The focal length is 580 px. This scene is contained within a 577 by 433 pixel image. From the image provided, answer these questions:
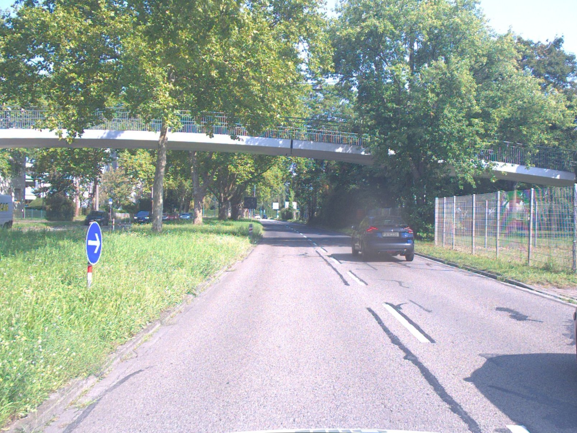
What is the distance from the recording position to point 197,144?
34.3m

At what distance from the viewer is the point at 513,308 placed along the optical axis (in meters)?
9.80

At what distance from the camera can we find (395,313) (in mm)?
9324

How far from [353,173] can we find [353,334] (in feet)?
145

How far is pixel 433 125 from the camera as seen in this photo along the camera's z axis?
89.5 ft

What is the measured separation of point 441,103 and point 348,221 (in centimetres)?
3058

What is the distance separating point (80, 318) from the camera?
6.67m

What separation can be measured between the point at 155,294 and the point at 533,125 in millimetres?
24217

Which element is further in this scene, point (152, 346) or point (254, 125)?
point (254, 125)

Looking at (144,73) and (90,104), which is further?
(90,104)

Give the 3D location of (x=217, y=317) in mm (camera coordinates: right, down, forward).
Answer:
(-1093, 1493, 9061)

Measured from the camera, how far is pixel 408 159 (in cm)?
2802

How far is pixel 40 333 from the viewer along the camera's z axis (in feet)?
18.7

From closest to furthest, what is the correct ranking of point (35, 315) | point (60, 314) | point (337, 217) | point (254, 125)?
point (35, 315)
point (60, 314)
point (254, 125)
point (337, 217)

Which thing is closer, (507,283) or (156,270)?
(156,270)

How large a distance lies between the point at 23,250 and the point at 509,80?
2195cm

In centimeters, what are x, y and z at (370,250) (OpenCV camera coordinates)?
(272, 106, 1910)

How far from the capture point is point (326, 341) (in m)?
7.19

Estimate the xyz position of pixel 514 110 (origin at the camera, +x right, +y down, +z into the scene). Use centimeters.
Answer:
(1049, -468, 2666)

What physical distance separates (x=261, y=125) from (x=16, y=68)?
444 inches

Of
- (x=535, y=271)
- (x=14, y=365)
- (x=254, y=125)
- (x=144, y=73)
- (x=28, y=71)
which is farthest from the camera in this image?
(x=254, y=125)

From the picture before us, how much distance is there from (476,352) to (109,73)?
58.0 feet

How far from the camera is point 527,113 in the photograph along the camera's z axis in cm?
2612
